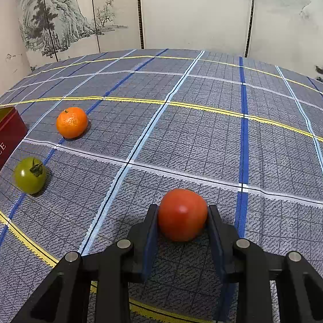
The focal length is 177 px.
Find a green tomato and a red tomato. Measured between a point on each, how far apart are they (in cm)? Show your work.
Green tomato: pixel (29, 175), depth ≈ 11.7 cm
Red tomato: pixel (183, 214), depth ≈ 9.8 cm
Gap across the image ≈ 14.1 cm
Depth gap = 11.7 − 9.8 = 1.9 cm
Straight-line distance = √(gap across the image² + depth gap²) = √(14.1² + 1.9²) = 14.2 cm
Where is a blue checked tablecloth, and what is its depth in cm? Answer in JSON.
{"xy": [270, 148], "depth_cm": 17.2}
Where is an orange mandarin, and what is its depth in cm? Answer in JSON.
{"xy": [72, 122], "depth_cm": 16.5}
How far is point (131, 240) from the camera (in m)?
0.079
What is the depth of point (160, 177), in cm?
14.8
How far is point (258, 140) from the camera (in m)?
0.179
